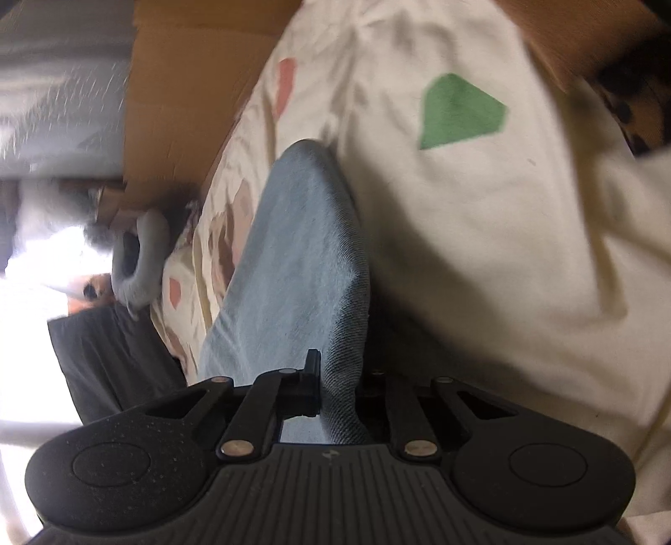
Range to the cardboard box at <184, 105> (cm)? Approximately 45 centimetres.
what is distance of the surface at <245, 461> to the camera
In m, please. Approximately 0.06 metres.
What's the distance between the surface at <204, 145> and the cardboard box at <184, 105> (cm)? Approximately 14 centimetres.
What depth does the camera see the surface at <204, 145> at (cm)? Approximately 59 centimetres.
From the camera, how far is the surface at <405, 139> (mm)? Approximately 134 millimetres.
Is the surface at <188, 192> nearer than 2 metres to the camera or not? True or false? True.
